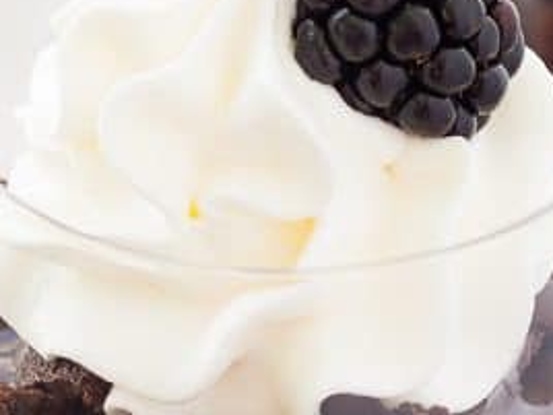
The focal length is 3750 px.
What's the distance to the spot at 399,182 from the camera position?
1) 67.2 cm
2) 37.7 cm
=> 2)
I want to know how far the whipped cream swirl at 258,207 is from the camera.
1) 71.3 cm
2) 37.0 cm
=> 2)
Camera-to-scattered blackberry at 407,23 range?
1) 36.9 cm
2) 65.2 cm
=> 1)
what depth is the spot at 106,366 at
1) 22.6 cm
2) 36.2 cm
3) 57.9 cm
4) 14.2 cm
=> 2)
